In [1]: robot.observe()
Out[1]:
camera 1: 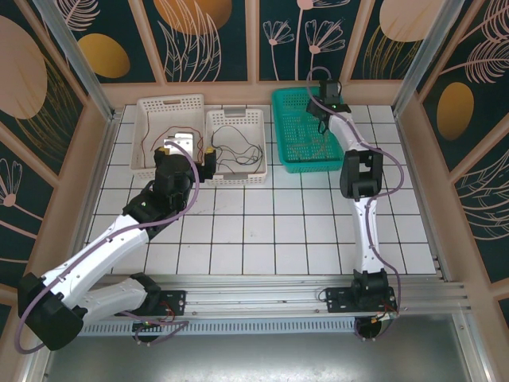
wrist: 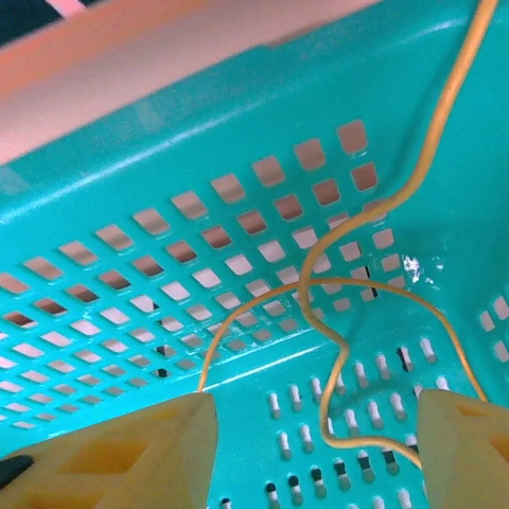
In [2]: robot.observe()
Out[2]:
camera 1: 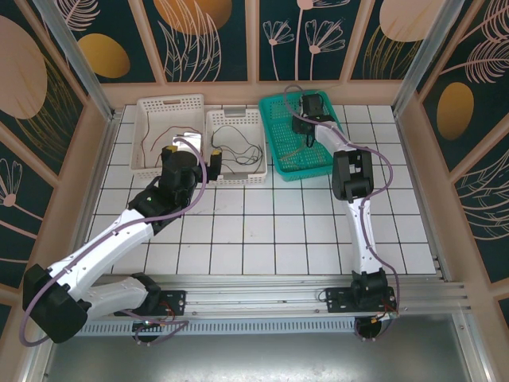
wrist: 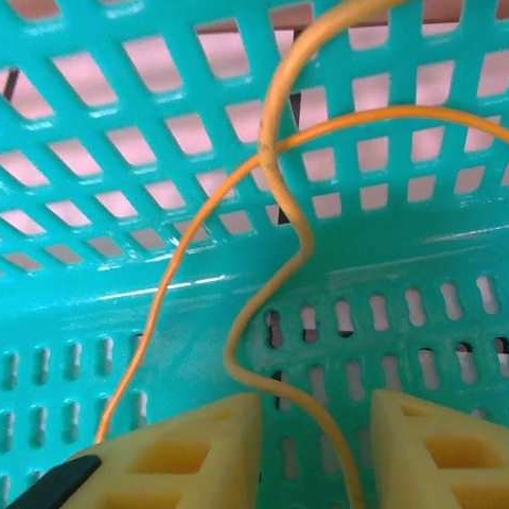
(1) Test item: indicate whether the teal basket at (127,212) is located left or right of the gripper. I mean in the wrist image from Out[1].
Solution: left
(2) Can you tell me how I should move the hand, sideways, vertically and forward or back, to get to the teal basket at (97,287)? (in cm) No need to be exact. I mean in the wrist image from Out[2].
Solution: left: 6; up: 2; forward: 3
